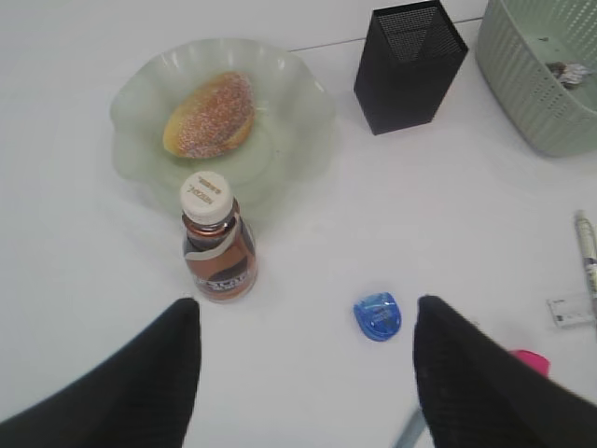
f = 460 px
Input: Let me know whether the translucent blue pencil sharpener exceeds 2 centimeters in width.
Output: yep
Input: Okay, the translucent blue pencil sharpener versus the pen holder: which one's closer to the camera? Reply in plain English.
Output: The translucent blue pencil sharpener, I think.
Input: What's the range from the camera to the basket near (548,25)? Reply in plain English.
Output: 58.0 centimeters or so.
